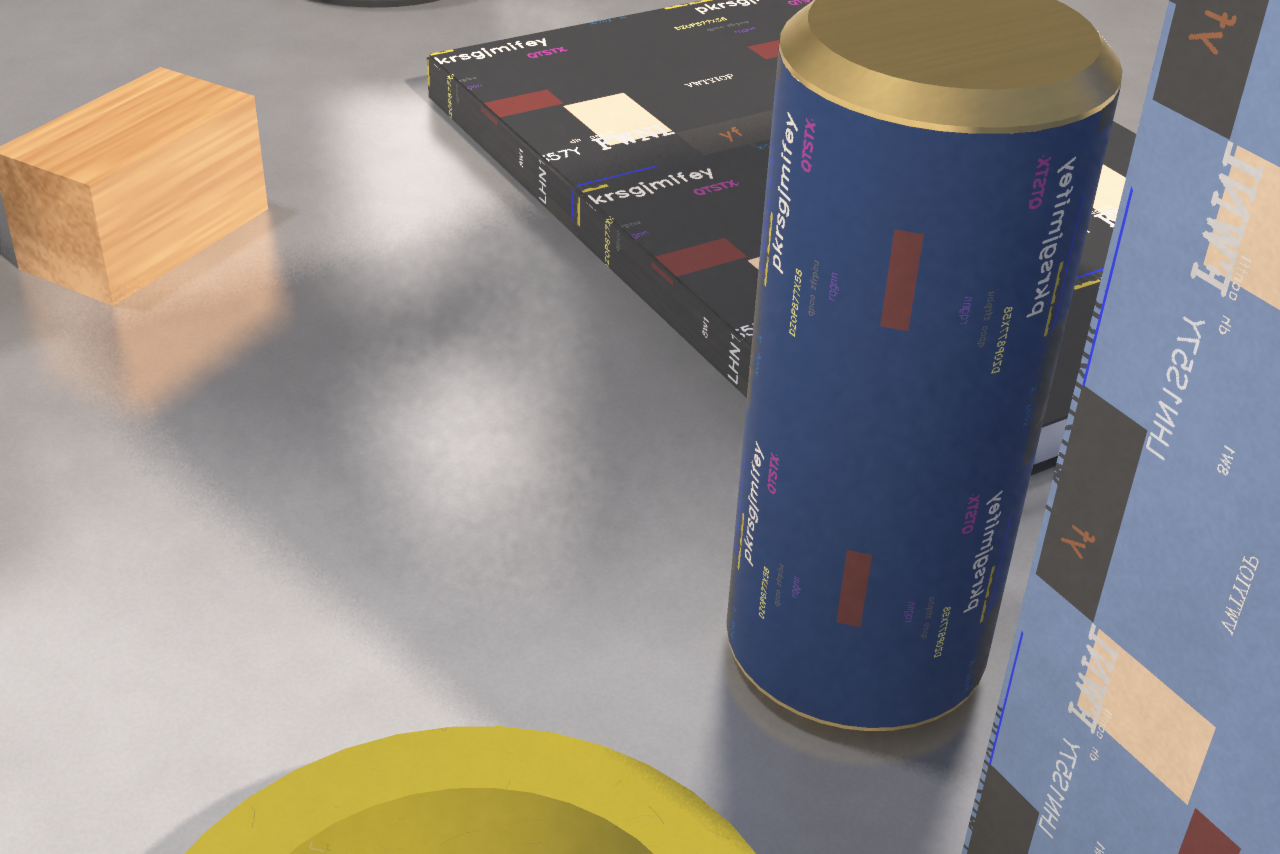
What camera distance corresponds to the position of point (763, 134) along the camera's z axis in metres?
0.477

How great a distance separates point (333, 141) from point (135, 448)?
6.31 inches

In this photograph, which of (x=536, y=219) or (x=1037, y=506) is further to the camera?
(x=536, y=219)

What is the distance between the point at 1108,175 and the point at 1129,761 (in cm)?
30.1

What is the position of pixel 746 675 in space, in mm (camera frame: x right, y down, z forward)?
(21, 49, 312)

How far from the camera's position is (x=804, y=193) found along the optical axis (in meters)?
0.246

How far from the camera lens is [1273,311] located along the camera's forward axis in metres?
0.157

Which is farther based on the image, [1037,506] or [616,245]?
[616,245]

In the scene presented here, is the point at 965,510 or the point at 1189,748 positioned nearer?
the point at 1189,748

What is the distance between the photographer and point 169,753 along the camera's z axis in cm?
29.7

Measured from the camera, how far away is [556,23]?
57.8 centimetres

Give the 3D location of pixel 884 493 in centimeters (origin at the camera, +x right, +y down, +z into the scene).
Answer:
(4.1, 1.1, 26.7)

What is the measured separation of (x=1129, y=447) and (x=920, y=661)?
0.390 feet

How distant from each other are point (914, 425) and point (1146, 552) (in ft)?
0.255

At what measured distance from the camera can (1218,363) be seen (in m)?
0.165

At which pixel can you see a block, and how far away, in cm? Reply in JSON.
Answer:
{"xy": [132, 183], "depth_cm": 40.9}

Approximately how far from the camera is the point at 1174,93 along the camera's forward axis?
160mm

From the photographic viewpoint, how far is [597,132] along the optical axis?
1.558ft
